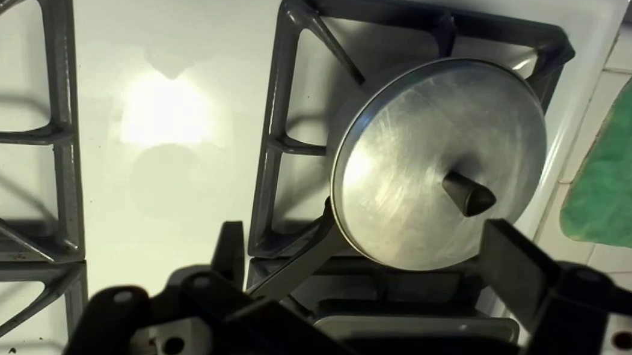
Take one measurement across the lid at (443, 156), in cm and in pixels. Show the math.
True size ≈ 15.8 cm
Opposite edges: (347, 240), (527, 85)
Size in pixels = sqrt((527 - 347)^2 + (240 - 85)^2) = 238 px
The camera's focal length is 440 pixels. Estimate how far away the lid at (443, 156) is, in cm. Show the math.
Depth = focal length * true size / size in pixels = 440 * 15.8 / 238 = 29.2 cm
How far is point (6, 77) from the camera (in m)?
0.330
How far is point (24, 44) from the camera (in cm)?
32.3
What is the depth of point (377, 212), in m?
0.307
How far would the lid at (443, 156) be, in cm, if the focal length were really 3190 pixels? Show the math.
Depth = focal length * true size / size in pixels = 3190 * 15.8 / 238 = 211.8 cm
